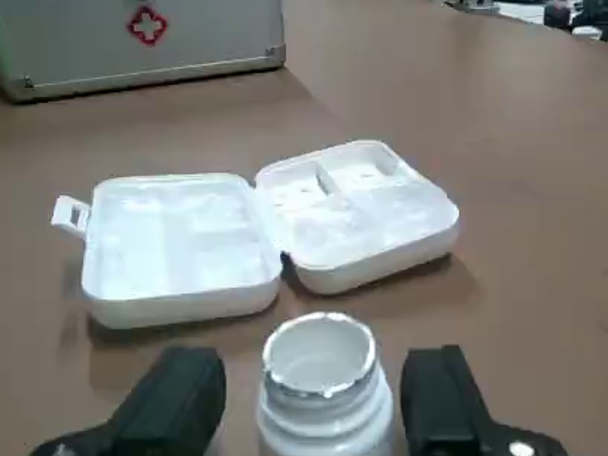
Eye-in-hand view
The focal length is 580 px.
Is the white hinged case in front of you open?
Yes, the white hinged case is lying open.
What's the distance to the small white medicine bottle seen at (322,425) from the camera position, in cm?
around 12.7 cm
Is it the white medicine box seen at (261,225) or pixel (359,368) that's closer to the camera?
pixel (359,368)
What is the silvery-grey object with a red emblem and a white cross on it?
It looks like a first aid case.
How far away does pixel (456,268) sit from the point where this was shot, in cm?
around 24.9 cm
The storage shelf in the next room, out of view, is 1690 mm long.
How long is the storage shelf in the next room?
1690 mm.
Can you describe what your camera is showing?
On a brown surface, an open white bottle sits between two dark gripper fingers, with an open white compartment case behind it and a grey first aid case farther back.
